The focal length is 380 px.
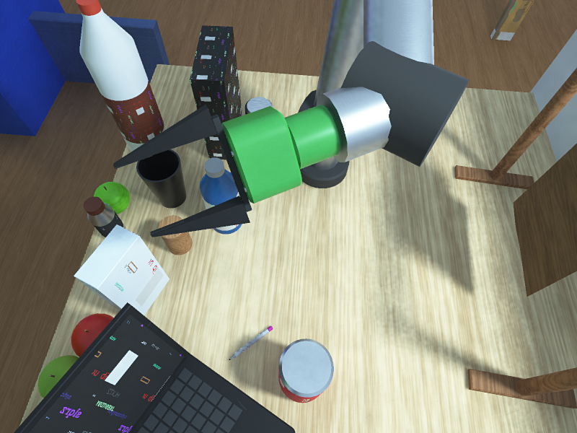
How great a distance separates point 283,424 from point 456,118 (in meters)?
0.748

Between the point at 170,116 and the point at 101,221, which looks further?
the point at 170,116

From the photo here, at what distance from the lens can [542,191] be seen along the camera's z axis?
58.8 cm

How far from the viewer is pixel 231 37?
695 millimetres

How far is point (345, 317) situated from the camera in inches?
25.55

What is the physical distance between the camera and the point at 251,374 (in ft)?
1.971

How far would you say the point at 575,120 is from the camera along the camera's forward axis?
78.5 cm

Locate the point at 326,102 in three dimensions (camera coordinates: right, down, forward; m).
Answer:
(0.034, -0.101, 0.335)

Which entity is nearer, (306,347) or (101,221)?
(306,347)

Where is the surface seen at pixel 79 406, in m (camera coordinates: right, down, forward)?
(-0.244, 0.222, 0.443)

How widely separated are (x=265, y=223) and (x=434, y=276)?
1.081 feet

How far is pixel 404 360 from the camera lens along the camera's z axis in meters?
0.617

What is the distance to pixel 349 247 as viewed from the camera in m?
0.715

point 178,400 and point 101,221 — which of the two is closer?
point 178,400

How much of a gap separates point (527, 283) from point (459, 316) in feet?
0.402

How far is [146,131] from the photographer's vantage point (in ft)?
2.477

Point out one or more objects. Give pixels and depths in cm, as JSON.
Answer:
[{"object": "pen", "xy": [252, 342], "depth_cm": 61.8}, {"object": "bottle", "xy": [119, 75], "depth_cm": 63.4}, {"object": "can", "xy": [305, 370], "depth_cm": 50.2}]

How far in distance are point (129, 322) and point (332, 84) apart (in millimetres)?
447
